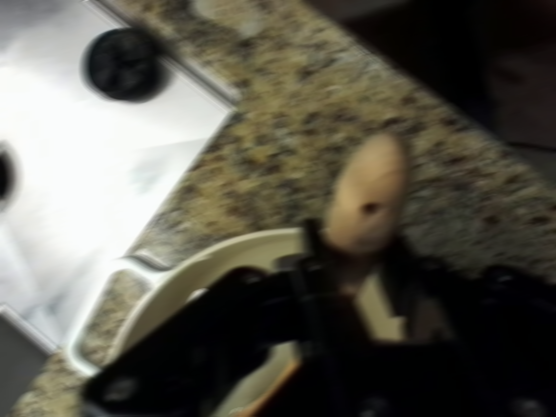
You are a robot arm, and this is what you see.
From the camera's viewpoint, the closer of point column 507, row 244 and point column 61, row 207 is point column 507, row 244.
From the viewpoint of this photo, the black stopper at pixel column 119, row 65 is 49.2 cm away.
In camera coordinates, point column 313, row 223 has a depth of 17.2 cm.
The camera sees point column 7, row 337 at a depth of 51.0 cm.
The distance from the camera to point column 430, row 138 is 33.8 cm.
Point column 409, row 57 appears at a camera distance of 115.4 cm.
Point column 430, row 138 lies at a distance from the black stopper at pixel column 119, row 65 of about 35.9 cm.
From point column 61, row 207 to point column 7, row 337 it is 16.8 cm.
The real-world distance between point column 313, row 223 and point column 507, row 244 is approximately 23.4 cm.
